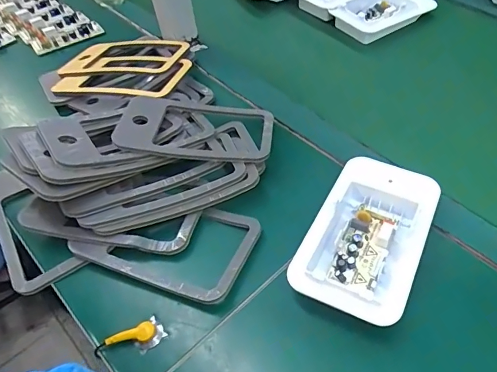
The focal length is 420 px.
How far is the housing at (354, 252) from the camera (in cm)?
40.0
